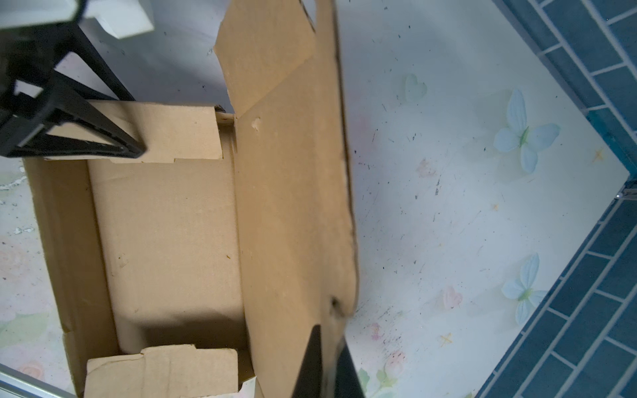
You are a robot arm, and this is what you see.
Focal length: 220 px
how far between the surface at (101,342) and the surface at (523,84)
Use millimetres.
624mm
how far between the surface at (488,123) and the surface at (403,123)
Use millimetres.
132mm
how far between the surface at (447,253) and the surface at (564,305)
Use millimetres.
288mm
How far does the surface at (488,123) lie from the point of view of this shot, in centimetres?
32.7cm
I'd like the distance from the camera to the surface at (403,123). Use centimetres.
30.6cm
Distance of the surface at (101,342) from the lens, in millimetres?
246mm
